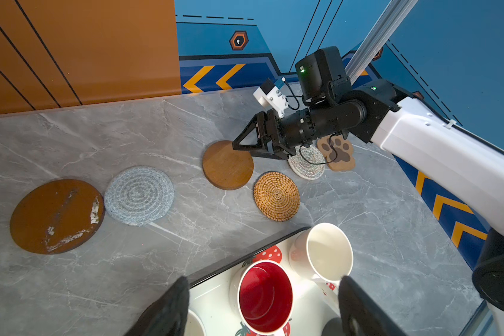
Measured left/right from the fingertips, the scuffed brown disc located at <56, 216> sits thirty-one centimetres to the left.
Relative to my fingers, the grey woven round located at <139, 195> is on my left.
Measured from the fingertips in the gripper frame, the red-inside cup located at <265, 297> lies zero centimetres to the right, twenty-four centimetres down and sixteen centimetres forward.
